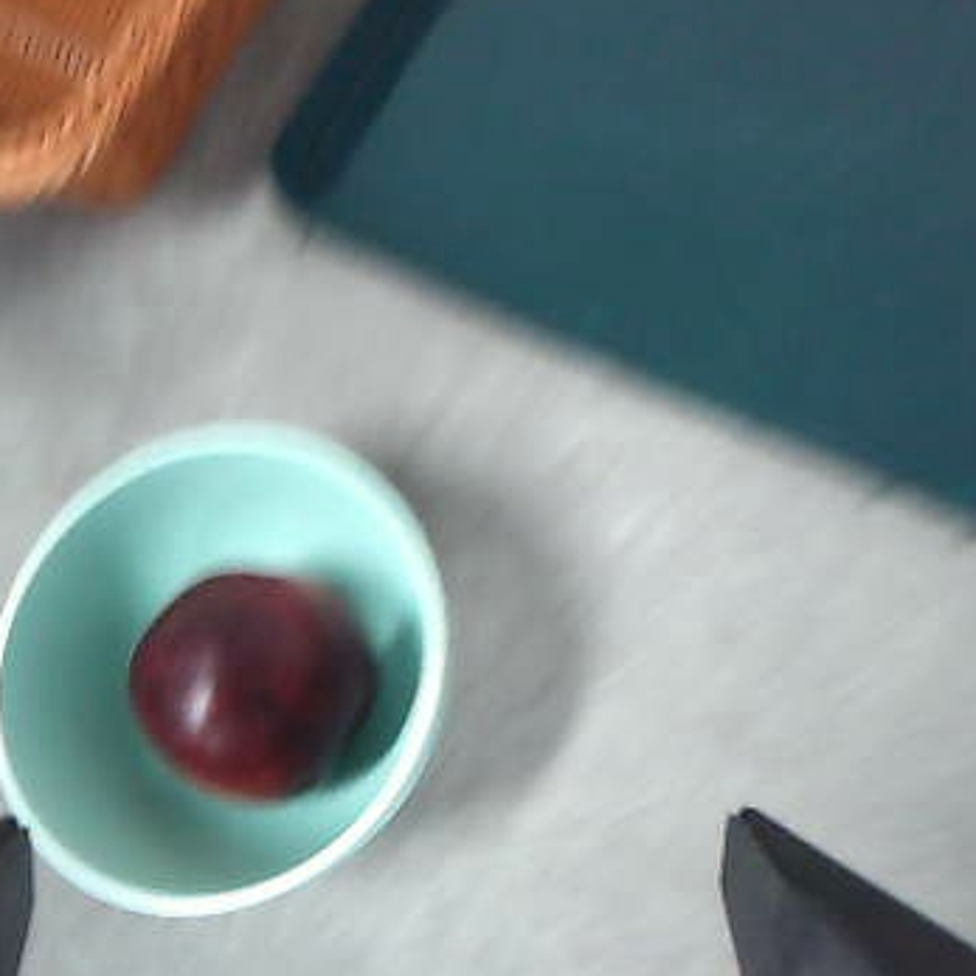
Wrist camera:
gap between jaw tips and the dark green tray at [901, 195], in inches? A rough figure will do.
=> 11
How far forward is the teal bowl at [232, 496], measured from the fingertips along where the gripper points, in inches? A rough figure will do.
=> 9
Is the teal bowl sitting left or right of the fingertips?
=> left
